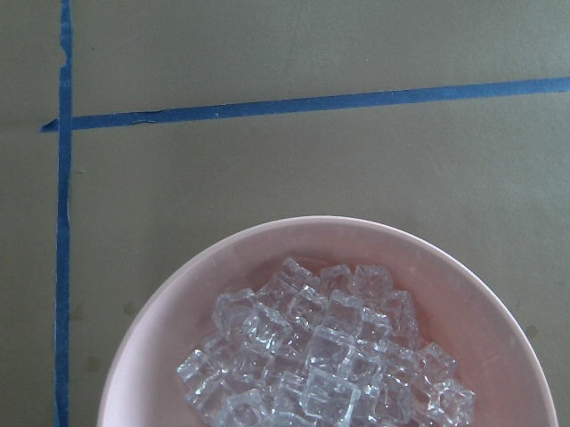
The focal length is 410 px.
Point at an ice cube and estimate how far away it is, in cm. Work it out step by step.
Location: (343, 316)
Edge pixels: (340, 330), (351, 295)
Size in the image = √((351 - 340)² + (330 - 295)²) = 37 px
Physical size ≈ 2.1 cm
Distance = focal length · physical size / size in the image = 410 · 2.1 / 37 = 23.3 cm
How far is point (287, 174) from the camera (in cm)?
29.7
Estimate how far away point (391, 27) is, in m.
0.31
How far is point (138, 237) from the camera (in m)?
0.30
